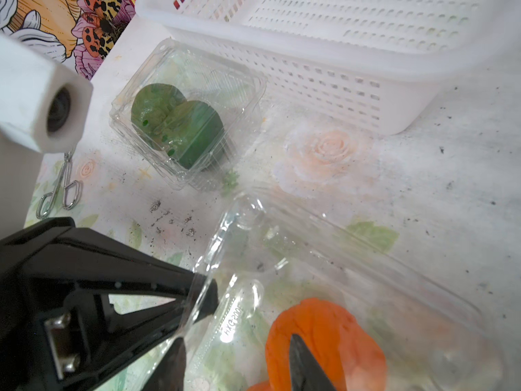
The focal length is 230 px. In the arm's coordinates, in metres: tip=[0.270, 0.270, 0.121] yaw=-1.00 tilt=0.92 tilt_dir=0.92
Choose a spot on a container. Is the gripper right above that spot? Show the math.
Container: at (431, 341)
Spot straight below the gripper: (274, 334)
Offset right in the image ≈ 0.094 m
Offset up in the image ≈ -0.004 m
Image right, in the arm's axes = (cos(yaw), sin(yaw)) = (cos(-1.00), sin(-1.00)) = (0.540, -0.841)
Image up, in the arm's axes = (-sin(yaw), cos(yaw)) = (0.841, 0.540)
Move = offset right · image right + offset up · image up = 0.094 · (0.540, -0.841) + (-0.004) · (0.841, 0.540) = (0.047, -0.081) m
Goal = tip + move = (0.270, 0.270) + (0.047, -0.081) = (0.317, 0.189) m
Length of the move = √(0.047² + (-0.081)²) = 0.094 m
Lined up (within 0.02 m)? 0.094 ≥ 0.02, so no
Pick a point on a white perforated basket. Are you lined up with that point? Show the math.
White perforated basket: at (360, 59)
Spot straight below the gripper: (274, 334)
Offset right in the image ≈ 0.070 m
Offset up in the image ≈ 0.137 m
Image right, in the arm's axes = (cos(yaw), sin(yaw)) = (cos(-1.00), sin(-1.00)) = (0.540, -0.841)
Image up, in the arm's axes = (-sin(yaw), cos(yaw)) = (0.841, 0.540)
Move = offset right · image right + offset up · image up = 0.070 · (0.540, -0.841) + 0.137 · (0.841, 0.540) = (0.153, 0.015) m
Goal = tip + move = (0.270, 0.270) + (0.153, 0.015) = (0.423, 0.285) m
Length of the move = √(0.153² + 0.015²) = 0.154 m
Lined up (within 0.02 m)? 0.154 ≥ 0.02, so no
